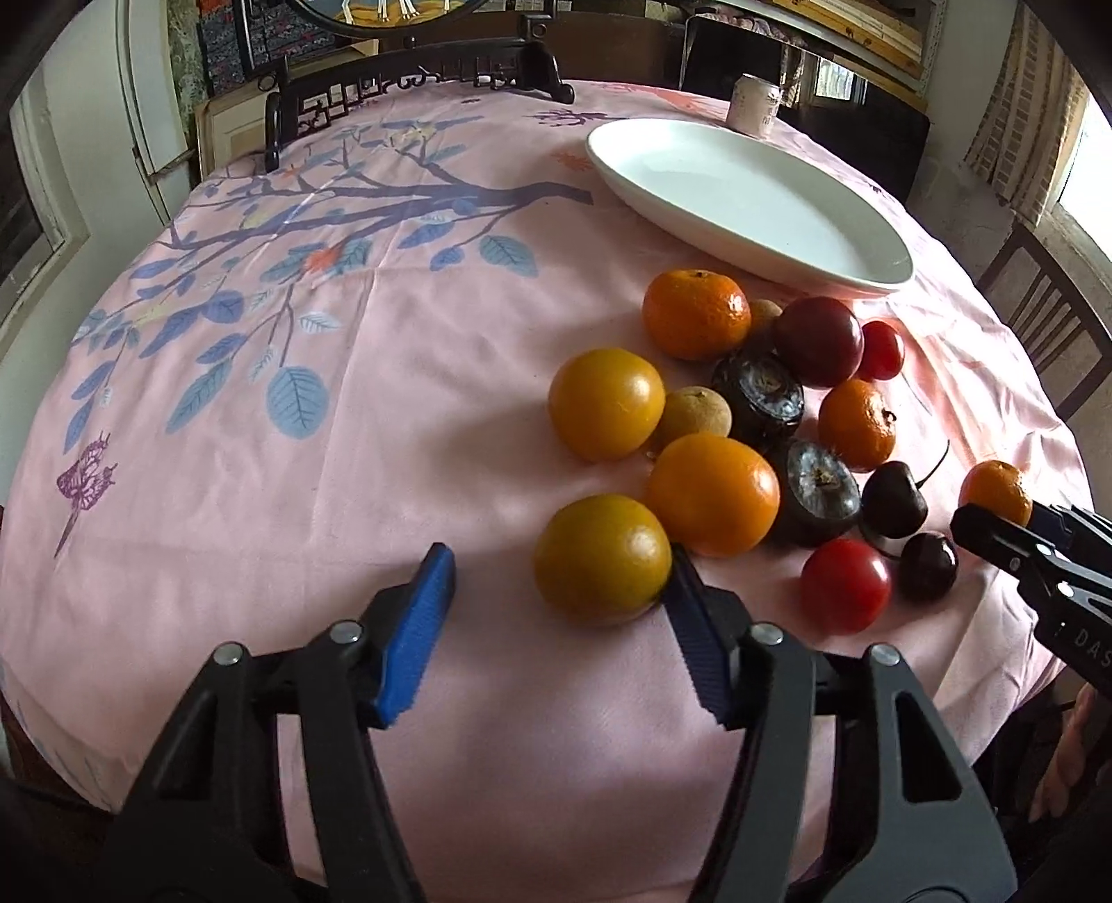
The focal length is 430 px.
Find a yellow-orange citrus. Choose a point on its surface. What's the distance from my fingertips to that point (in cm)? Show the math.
Where the fingertips would meet: at (555, 552), depth ≈ 13.1 cm
Yellow-orange citrus: at (602, 560), depth ≈ 9.7 cm
Ahead = object depth - fingertip depth = 9.7 - 13.1 = -3.4 cm
Right of the fingertips ≈ 1.1 cm
Down from the fingertips ≈ -0.7 cm
Distance = sqrt(ahead^2 + right^2 + down^2) = sqrt((-3.4)^2 + 1.1^2 + (-0.7)^2) = 3.6 cm
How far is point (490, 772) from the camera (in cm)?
8.7
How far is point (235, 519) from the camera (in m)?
0.122
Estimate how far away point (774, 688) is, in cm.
5.8
